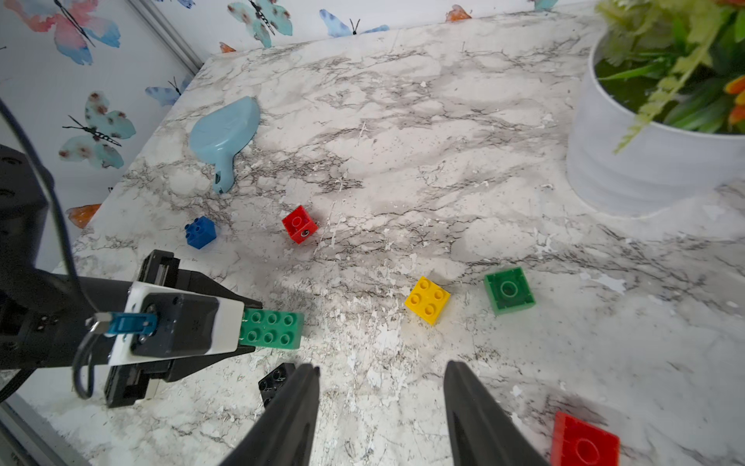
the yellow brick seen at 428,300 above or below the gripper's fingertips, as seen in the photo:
above
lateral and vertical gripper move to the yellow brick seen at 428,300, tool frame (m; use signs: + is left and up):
[-0.049, -0.075]
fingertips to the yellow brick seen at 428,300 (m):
0.158
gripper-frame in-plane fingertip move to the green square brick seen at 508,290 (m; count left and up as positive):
[-0.118, -0.059]
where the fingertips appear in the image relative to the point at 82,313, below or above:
below
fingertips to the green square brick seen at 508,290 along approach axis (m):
0.125
